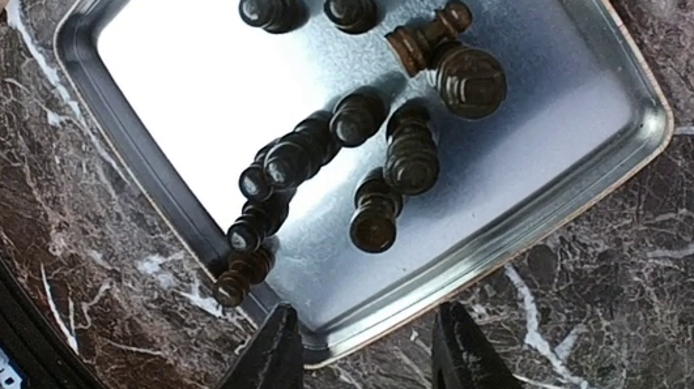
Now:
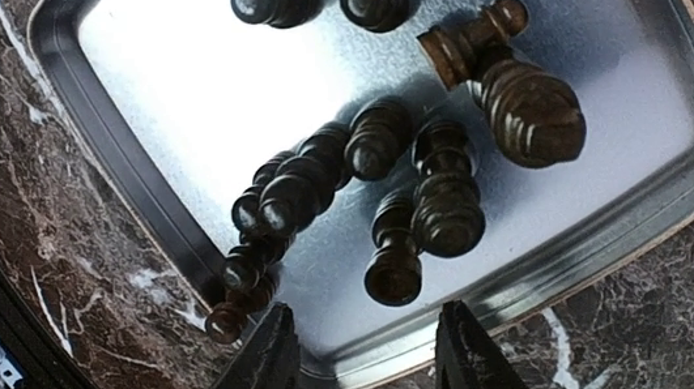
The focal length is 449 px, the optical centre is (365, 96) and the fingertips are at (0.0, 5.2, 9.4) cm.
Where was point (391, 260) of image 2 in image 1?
[371, 213]
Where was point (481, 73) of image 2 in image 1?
[436, 62]
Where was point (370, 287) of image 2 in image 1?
[354, 237]
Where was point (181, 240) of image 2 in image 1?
[188, 224]
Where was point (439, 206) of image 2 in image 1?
[404, 152]
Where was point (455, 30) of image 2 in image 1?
[414, 29]
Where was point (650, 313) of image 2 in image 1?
[606, 274]
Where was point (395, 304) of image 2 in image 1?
[375, 251]
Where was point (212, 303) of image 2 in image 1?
[217, 274]
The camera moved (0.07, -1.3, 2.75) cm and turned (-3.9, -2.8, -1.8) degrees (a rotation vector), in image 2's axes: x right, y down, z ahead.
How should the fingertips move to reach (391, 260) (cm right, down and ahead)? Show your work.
In image 1: (371, 213)
Lens distortion: small
Without the rotation = (371, 213) rotated by (3.9, 2.8, 1.8) degrees = (390, 182)
Shift in y = 182 - 260 = -78 px
Pixels from centre = 182 - 96 = 86 px
Depth = (focal length · move down - pixels from centre · move ahead) / shift = (449 · (-1.3) - 86 · 2.75) / (-78) = (-583.7 - 236.5) / (-78) = -820.2 / (-78) = 10.5 cm
Right of the camera ≈ 0.6 cm
Down from the camera ≈ 4.0 cm
Offset = (right, down, depth) - fingertips = (0.6, 4.0, 10.5) - (0.0, 5.2, 9.4) = (0.6, -1.2, 1.1) cm
Would the fingertips close on that exact spot? no
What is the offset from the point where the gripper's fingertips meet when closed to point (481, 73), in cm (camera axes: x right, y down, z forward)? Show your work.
In image 1: (436, 62)
Lens distortion: small
Without the rotation = (436, 62) rotated by (3.9, 2.8, 1.8) degrees = (461, 33)
Shift in y = 33 - 73 = -40 px
Pixels from centre = 33 - 96 = -63 px
Depth = (focal length · move down - pixels from centre · move ahead) / shift = (449 · (-1.3) - (-63) · 2.75) / (-40) = (-583.7 - (-173.25)) / (-40) = -410.45 / (-40) = 10.3 cm
Right of the camera = (x - centre x) · depth / focal length = (481 - 365) · 10.3 / 449 = 2.7 cm
Down from the camera = (y - centre y) · depth / focal length = (73 - 96) · 10.3 / 449 = -0.5 cm
Offset = (right, down, depth) - fingertips = (2.7, -0.5, 10.3) - (0.0, 5.2, 9.4) = (2.7, -5.7, 0.9) cm
Would the fingertips close on that exact spot? no
